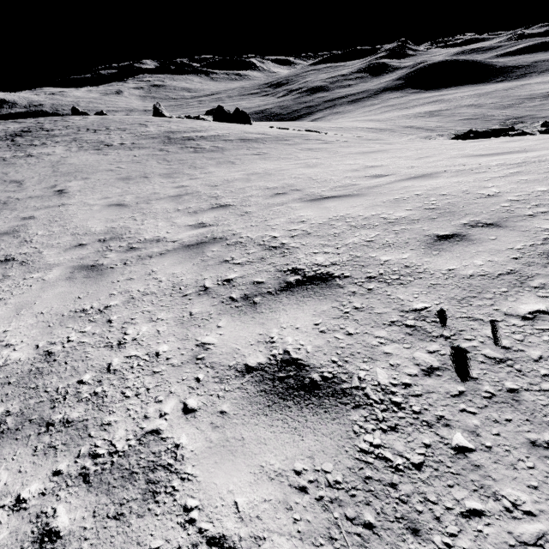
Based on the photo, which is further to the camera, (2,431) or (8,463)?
(2,431)

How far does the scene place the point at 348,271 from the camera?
2455 millimetres

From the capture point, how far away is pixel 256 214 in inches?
205

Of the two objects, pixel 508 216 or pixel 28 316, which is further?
pixel 28 316

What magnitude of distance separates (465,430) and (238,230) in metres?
3.67

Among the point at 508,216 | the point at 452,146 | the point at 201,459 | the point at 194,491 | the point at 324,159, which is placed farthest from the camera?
the point at 324,159

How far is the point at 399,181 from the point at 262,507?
17.5 ft

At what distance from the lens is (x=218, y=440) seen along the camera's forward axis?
137 cm

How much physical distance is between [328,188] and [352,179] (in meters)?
0.72

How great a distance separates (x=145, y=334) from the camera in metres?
2.34

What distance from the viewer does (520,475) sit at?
989mm

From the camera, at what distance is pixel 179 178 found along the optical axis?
32.7 feet

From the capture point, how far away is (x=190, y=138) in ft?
66.4

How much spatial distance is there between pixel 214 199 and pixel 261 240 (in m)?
3.55

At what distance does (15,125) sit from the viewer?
131 ft

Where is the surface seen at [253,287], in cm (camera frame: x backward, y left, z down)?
(-261, 20, 13)

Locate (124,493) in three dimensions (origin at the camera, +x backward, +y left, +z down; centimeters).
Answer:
(-123, 67, 98)

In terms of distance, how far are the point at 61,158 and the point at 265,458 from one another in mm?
22648

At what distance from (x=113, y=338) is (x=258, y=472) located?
1.79 m

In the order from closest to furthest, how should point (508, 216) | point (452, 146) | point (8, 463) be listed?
point (8, 463), point (508, 216), point (452, 146)

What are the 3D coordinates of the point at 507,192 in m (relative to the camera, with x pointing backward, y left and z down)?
(-3.11, -2.64, -0.93)

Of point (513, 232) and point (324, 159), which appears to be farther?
point (324, 159)

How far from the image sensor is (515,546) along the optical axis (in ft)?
2.78
